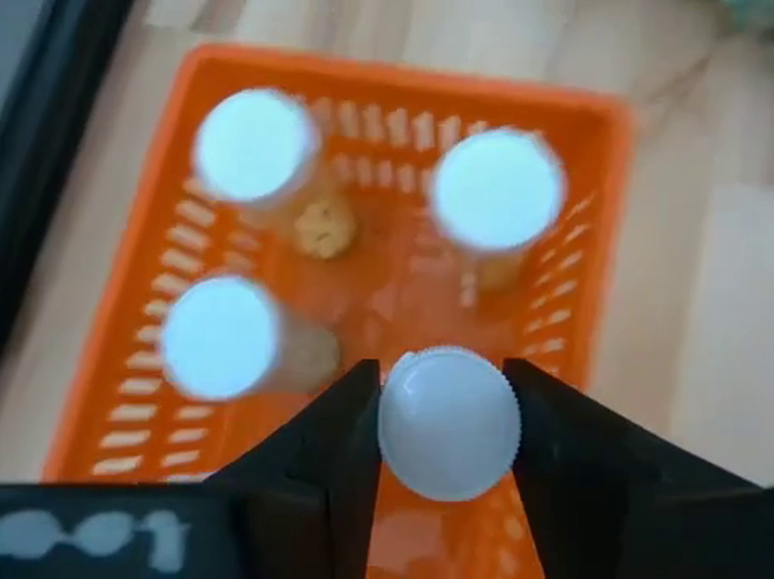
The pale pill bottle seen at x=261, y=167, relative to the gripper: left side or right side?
The pale pill bottle seen at x=261, y=167? left.

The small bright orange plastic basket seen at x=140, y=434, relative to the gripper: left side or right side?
The small bright orange plastic basket seen at x=140, y=434? left.

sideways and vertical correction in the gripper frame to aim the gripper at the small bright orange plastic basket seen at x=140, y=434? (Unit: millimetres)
To center the small bright orange plastic basket seen at x=140, y=434 on the tool axis, the gripper moves 77 mm to the left and 24 mm down.

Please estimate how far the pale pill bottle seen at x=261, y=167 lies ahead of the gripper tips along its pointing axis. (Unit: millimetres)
18 mm.

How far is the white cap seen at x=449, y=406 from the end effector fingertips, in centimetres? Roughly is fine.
2 cm, roughly.

